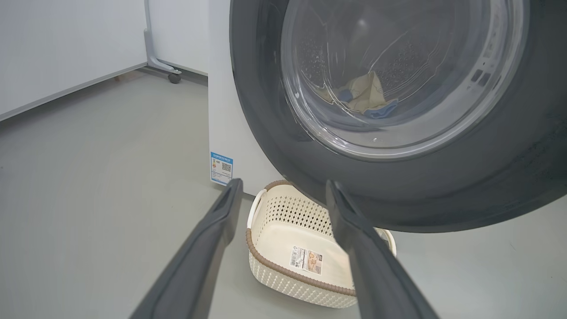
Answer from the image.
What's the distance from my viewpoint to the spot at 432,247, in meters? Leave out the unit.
0.630
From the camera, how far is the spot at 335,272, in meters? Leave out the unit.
0.515
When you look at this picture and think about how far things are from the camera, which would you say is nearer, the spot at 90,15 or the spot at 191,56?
spot at 90,15
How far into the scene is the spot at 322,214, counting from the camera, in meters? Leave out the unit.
0.563
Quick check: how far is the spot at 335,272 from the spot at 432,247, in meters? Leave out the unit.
0.338
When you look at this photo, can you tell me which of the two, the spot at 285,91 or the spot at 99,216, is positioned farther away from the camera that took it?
spot at 99,216
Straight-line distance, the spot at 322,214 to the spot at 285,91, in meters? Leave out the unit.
0.334
